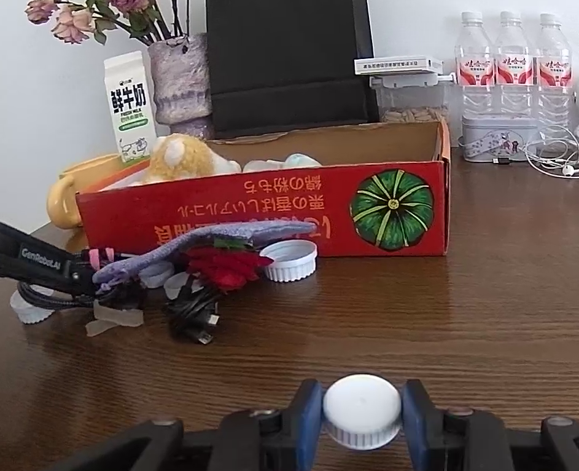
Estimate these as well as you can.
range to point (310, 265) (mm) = 322
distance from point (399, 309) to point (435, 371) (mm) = 64
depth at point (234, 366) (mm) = 235
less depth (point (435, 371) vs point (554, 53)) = point (435, 371)
